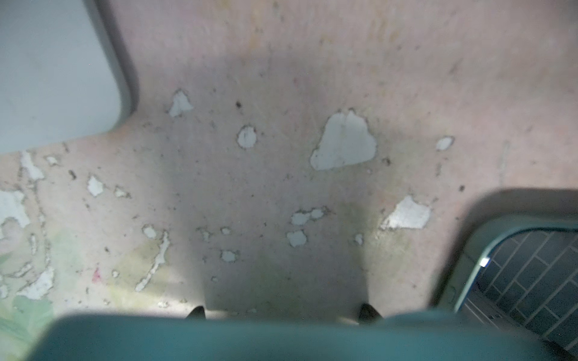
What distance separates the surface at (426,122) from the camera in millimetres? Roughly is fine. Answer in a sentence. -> The surface at (426,122) appears at a camera distance of 62 mm.
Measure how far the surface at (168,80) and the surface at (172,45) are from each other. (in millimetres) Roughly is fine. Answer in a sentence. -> The real-world distance between the surface at (168,80) and the surface at (172,45) is approximately 9 mm.
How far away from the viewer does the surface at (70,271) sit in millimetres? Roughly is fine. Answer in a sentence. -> The z-distance from the camera to the surface at (70,271) is 98 mm.
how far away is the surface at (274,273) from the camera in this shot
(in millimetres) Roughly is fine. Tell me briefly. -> The surface at (274,273) sits 89 mm from the camera.
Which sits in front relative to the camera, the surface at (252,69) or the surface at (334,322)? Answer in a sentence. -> Looking at the surface at (252,69) and the surface at (334,322), what sits nearer the lens is the surface at (252,69).
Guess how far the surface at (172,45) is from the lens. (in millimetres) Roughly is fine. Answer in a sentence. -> The surface at (172,45) appears at a camera distance of 59 mm.
